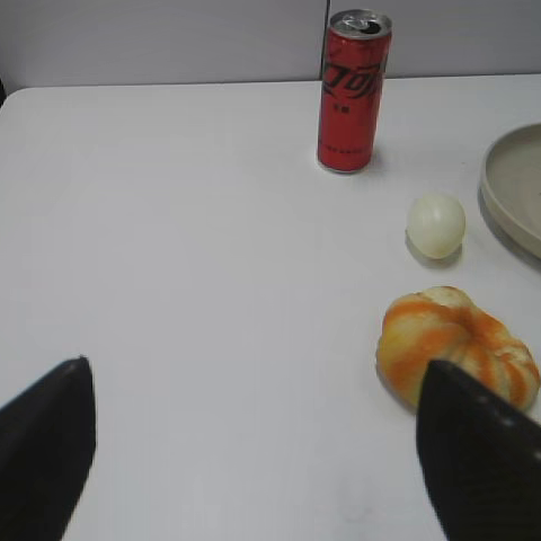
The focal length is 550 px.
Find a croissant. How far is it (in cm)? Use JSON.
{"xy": [457, 346], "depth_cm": 35.9}
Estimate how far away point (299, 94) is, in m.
0.674
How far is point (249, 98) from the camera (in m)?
0.672
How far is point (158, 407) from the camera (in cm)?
38.8
